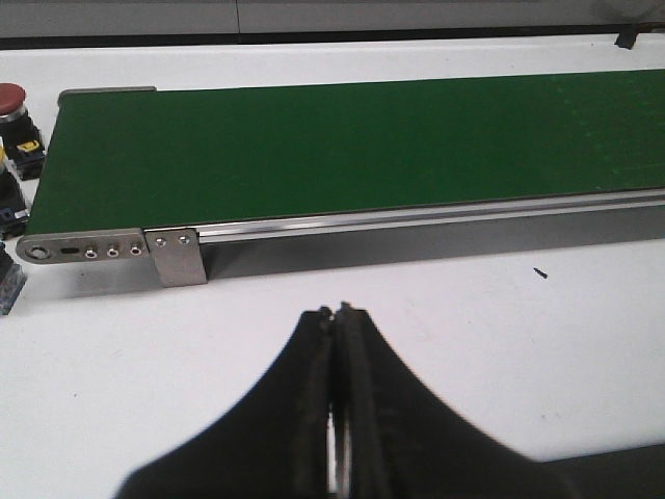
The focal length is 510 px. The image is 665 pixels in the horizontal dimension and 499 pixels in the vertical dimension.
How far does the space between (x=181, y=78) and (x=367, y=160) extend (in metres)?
0.280

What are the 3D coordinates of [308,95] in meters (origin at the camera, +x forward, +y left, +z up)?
(0.455, 0.023, 0.118)

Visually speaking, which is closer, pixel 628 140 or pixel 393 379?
pixel 393 379

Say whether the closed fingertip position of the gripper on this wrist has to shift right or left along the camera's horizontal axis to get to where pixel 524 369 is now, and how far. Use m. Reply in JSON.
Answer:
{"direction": "right", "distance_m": 0.143}

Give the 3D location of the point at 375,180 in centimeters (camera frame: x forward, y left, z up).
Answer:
(39.2, -3.2, 3.7)

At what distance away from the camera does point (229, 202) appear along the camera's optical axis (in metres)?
0.371

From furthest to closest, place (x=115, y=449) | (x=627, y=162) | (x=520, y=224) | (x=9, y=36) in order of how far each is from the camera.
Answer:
1. (x=9, y=36)
2. (x=520, y=224)
3. (x=627, y=162)
4. (x=115, y=449)

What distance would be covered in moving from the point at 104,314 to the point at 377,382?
0.359m

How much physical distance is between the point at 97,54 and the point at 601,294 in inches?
22.64

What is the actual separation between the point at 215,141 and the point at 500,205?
8.96 inches

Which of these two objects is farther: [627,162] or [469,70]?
[469,70]

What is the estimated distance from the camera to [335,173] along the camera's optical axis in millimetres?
396

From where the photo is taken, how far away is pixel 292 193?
379 mm

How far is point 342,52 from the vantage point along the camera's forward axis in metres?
0.628

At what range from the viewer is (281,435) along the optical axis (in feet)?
0.210

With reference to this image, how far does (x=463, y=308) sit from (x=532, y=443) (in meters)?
0.107

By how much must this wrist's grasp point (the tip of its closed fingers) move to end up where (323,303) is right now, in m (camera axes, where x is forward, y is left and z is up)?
(0.291, 0.007, -0.026)

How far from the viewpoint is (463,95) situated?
0.469m

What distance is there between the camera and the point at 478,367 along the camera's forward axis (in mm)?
383

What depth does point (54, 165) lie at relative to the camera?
382mm

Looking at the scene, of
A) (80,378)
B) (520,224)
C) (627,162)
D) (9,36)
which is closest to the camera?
(80,378)

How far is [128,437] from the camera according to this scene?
33.7 cm

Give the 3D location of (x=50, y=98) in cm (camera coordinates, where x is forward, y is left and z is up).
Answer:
(53.6, 29.3, 13.5)

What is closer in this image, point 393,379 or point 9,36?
point 393,379

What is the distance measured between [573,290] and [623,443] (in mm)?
122

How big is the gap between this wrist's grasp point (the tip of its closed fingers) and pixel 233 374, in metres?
0.270

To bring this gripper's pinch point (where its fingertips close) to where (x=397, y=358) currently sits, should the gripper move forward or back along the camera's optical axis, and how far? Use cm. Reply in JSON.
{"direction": "back", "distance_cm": 2.7}
